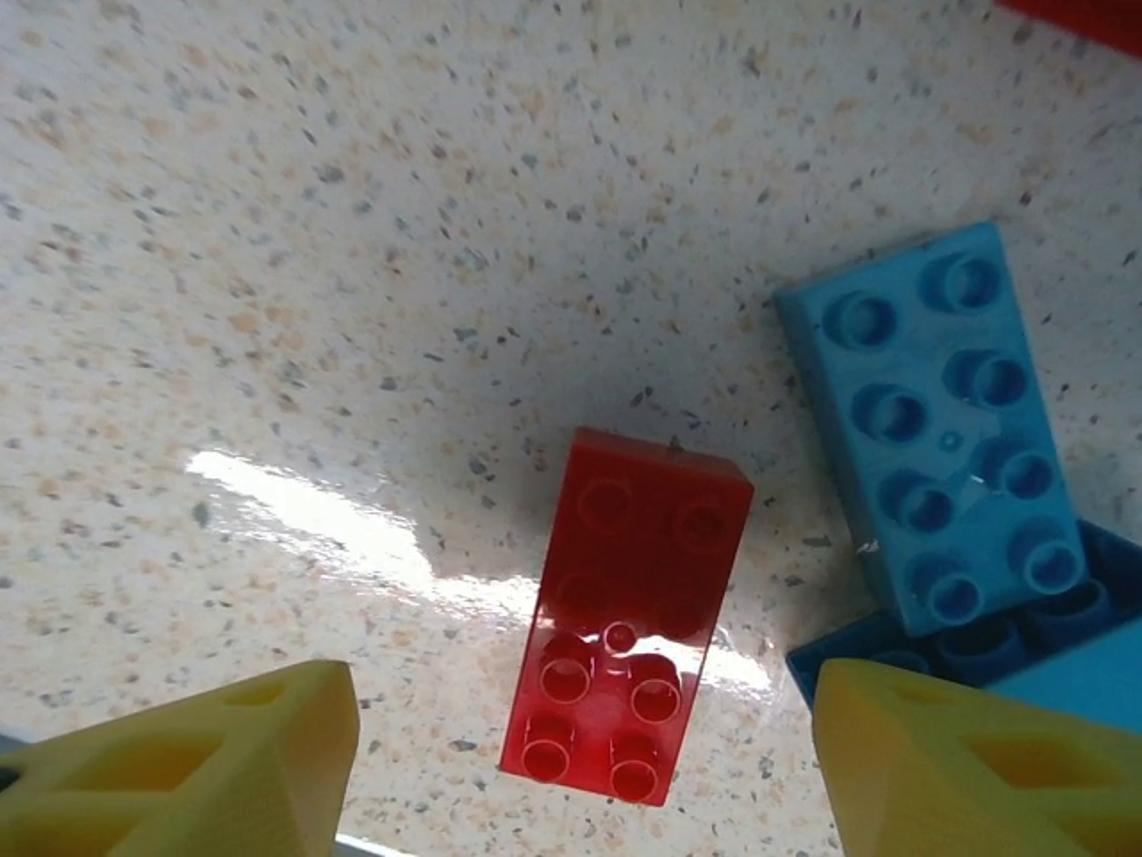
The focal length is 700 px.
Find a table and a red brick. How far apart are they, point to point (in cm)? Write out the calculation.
Table: at (359, 215), depth ≈ 13.0 cm
Red brick: at (625, 616), depth ≈ 12.1 cm
Difference in the image plane ≈ 8.7 cm
Depth difference = 13.0 - 12.1 = 0.9 cm
Total distance = √(difference in the image plane² + depth difference²) = √(8.7² + 0.9²) = 8.7 cm
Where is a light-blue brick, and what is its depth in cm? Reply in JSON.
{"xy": [937, 449], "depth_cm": 11.4}
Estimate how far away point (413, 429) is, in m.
0.14
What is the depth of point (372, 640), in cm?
14.6
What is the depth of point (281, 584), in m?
0.14
